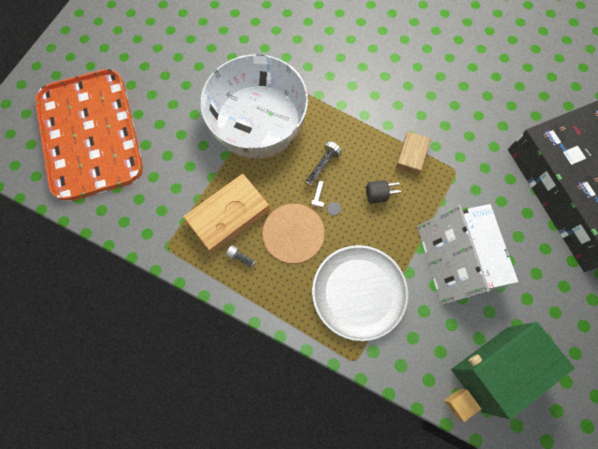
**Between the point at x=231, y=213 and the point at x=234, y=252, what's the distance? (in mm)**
58 mm

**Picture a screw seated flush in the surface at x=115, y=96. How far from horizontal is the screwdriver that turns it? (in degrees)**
90 deg

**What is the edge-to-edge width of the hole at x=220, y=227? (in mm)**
15 mm

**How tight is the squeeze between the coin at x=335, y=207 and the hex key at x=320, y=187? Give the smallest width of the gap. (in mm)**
6 mm

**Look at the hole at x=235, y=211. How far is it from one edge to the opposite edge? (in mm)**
33 mm

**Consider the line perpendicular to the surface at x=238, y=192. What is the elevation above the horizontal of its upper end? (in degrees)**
90 deg

